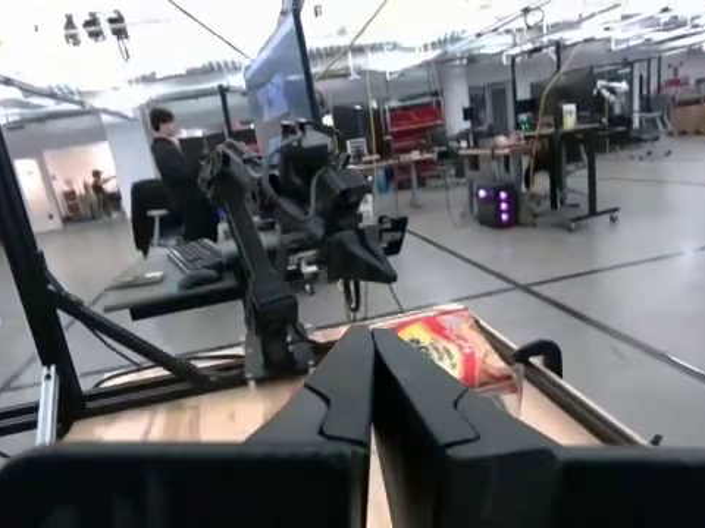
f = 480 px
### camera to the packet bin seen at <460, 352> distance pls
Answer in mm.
Roughly 571 millimeters from the viewpoint.

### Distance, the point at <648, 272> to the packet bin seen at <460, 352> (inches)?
Somewhere around 141.6 inches.

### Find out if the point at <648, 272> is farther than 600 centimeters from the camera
No

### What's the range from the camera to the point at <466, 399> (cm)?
7.1 centimeters from the camera.

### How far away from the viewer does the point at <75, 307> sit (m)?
I'd say 0.757 meters.

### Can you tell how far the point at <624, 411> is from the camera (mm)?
That's 2093 millimeters.

